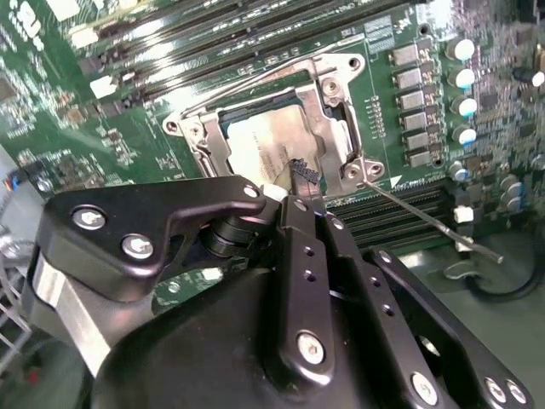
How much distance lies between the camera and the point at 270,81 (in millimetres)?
159

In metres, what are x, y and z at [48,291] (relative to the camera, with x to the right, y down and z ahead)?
(-0.049, 0.020, 0.074)

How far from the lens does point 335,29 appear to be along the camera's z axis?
0.479 ft

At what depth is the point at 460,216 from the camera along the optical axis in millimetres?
171

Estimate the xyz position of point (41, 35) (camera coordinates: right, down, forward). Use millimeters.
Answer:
(-106, -77, 154)

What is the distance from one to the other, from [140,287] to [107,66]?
4.63 inches

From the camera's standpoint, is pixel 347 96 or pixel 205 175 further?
pixel 205 175

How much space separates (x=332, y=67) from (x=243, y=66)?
4.1 cm

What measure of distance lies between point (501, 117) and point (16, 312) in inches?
12.55

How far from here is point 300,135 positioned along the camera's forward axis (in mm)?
164

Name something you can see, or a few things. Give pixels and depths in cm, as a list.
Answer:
- cpu cover (327,128): 15.4 cm

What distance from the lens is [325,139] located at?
158 mm

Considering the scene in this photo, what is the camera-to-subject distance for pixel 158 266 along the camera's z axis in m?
0.071

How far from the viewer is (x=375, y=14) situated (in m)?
0.143

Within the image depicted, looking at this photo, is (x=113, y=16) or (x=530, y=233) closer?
(x=113, y=16)

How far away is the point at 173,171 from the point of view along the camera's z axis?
0.187m

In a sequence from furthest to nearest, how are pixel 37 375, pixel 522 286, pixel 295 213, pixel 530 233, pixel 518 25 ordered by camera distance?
1. pixel 37 375
2. pixel 530 233
3. pixel 522 286
4. pixel 518 25
5. pixel 295 213

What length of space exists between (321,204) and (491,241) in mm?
126
